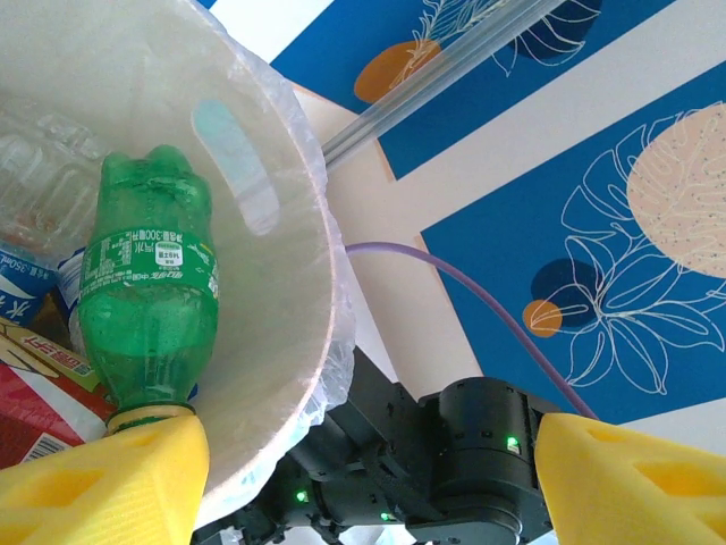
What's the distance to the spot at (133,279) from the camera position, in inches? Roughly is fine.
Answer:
about 7 in
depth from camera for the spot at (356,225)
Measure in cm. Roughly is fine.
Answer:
about 90 cm
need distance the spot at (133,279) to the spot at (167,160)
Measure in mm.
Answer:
about 78 mm
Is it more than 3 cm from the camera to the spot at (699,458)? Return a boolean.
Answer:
true
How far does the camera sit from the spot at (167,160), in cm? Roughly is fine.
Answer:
about 23 cm
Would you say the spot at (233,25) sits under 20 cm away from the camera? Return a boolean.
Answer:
false
